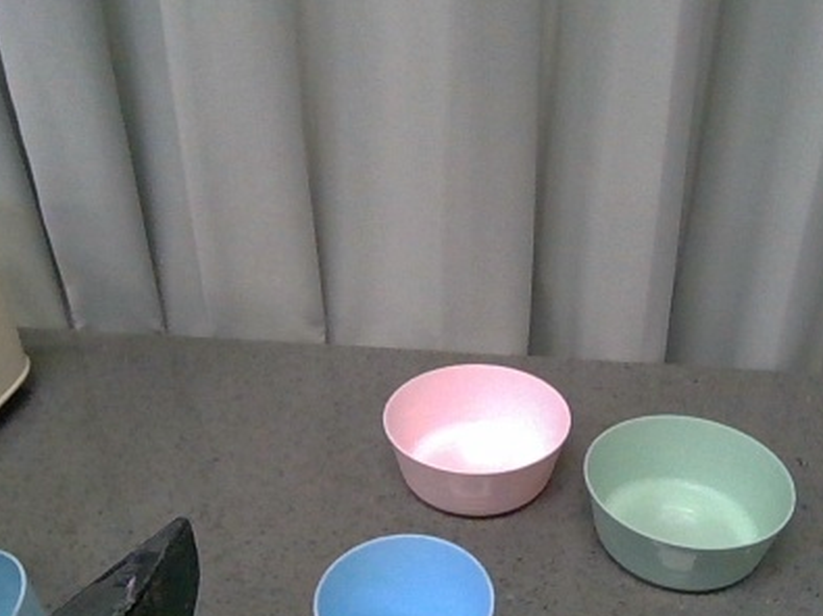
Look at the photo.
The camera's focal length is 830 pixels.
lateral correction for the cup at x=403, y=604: left
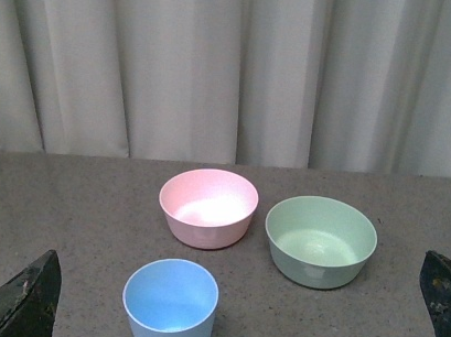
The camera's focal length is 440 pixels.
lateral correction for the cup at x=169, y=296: left
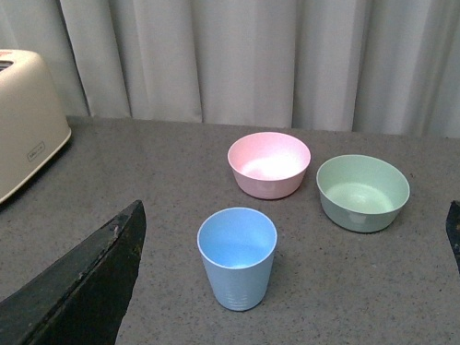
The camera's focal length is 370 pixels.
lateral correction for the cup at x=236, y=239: left
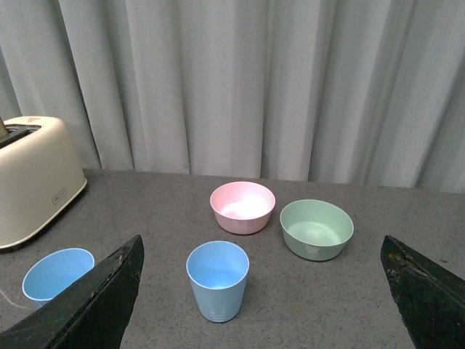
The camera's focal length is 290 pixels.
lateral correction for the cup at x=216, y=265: left
